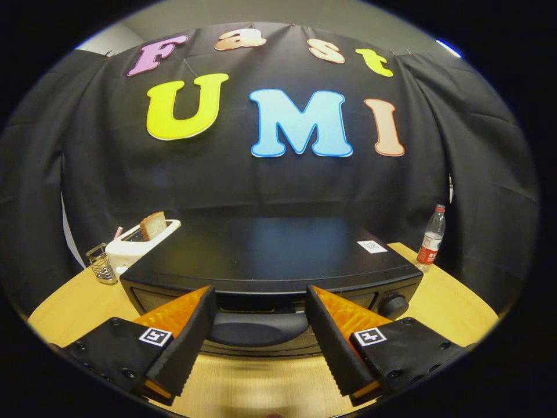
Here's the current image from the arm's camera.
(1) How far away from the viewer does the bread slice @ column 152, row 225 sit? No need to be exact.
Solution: 36 centimeters
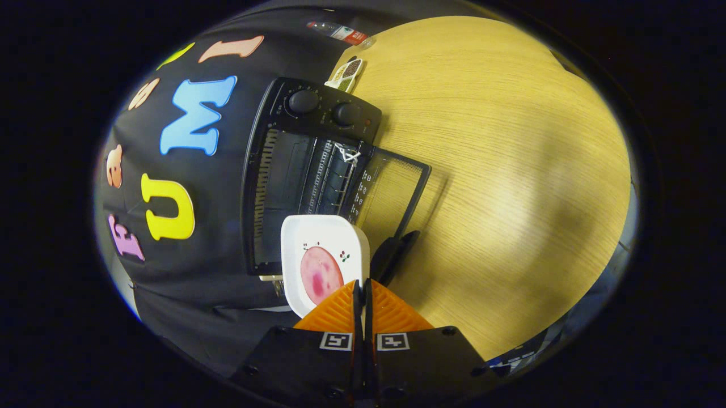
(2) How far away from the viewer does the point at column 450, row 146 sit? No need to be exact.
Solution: 19 centimeters
